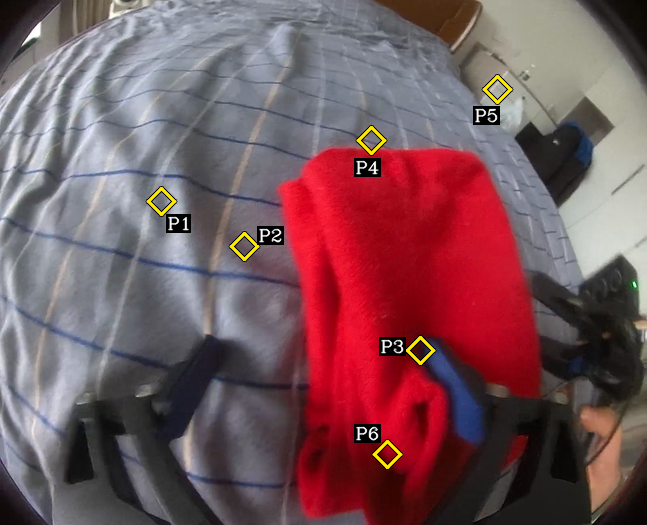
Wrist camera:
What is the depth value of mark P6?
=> 85 mm
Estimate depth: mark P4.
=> 231 mm
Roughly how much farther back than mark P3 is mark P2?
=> 33 mm
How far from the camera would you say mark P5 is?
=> 868 mm
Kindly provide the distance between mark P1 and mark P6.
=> 188 mm
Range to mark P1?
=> 132 mm
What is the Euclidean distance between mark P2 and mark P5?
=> 1625 mm
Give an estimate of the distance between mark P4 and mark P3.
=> 210 mm
